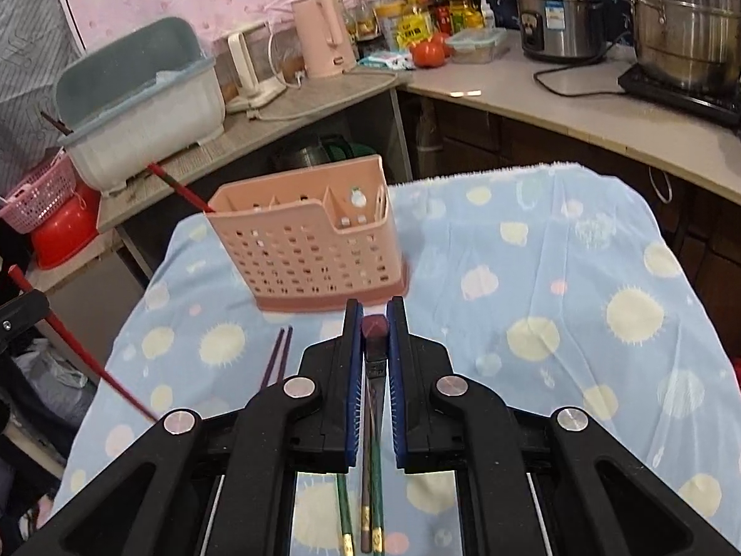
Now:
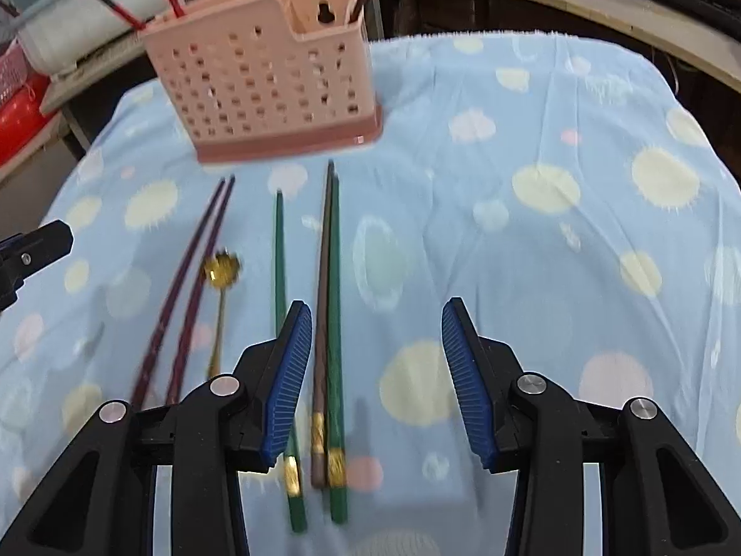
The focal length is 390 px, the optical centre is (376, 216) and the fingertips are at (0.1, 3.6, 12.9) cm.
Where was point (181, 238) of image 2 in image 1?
[252, 377]
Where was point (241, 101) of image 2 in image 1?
[294, 272]
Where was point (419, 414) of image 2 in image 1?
[433, 506]
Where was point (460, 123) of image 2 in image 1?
[470, 280]
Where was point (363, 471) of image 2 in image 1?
[396, 542]
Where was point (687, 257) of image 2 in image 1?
[644, 382]
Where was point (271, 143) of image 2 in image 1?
[320, 301]
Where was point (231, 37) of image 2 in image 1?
[285, 229]
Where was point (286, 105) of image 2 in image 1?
[331, 276]
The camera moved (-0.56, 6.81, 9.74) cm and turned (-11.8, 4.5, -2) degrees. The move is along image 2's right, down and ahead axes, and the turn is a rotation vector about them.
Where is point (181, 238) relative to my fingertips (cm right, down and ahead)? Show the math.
Match in image 1: (252, 377)
Lens distortion: too large to triangulate
Depth: about 28.9 cm
Right of the camera: about -15.9 cm
Down from the camera: about 1.8 cm
Offset = (right, down, depth) - fingertips = (-15.9, 1.8, 28.9) - (0.1, 3.6, 12.9) = (-16.0, -1.8, 16.0) cm
Between the fingers? no
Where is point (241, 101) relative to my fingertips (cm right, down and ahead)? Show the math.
Match in image 1: (294, 272)
Lens distortion: too large to triangulate
Depth: about 30.0 cm
Right of the camera: about -11.2 cm
Down from the camera: about -9.6 cm
Offset = (right, down, depth) - fingertips = (-11.2, -9.6, 30.0) - (0.1, 3.6, 12.9) = (-11.3, -13.2, 17.1) cm
Between the fingers? no
